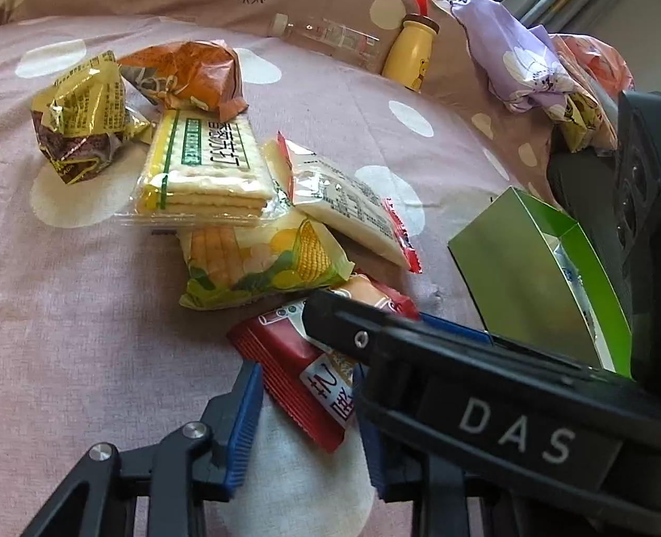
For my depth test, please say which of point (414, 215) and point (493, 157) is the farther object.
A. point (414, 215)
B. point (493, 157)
B. point (493, 157)
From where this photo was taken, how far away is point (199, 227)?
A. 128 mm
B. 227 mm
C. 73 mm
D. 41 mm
A. 128 mm
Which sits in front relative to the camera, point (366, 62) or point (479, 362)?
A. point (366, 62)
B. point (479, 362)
B. point (479, 362)
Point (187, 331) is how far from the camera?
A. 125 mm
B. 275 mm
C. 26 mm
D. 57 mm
A. 125 mm
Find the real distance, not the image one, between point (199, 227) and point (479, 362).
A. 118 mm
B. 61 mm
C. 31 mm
A. 118 mm
